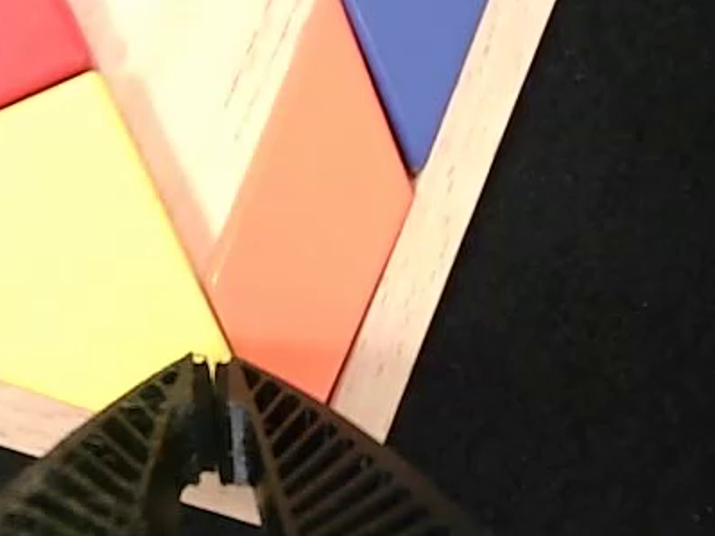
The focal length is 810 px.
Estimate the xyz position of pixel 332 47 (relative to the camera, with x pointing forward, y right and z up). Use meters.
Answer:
(0.127, -0.004, 0.034)

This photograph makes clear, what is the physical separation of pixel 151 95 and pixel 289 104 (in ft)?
0.07

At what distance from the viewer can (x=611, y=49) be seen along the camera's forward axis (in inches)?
5.51

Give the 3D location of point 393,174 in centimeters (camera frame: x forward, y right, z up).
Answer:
(13.1, 0.6, 1.5)

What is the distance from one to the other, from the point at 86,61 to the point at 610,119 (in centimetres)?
8.6

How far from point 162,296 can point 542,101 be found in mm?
70

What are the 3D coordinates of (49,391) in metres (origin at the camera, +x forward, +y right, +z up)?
(0.128, -0.050, -0.020)

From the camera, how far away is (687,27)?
0.14 meters

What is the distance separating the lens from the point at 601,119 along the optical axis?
0.14 metres

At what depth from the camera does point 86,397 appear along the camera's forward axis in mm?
129

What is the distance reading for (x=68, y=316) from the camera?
0.13 m

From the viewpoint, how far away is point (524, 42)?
13.4cm

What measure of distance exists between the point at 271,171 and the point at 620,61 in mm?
61

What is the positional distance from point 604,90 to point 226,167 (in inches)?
2.53

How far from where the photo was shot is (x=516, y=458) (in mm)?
147

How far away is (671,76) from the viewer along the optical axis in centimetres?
14.2

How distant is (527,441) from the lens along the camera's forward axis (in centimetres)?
14.7
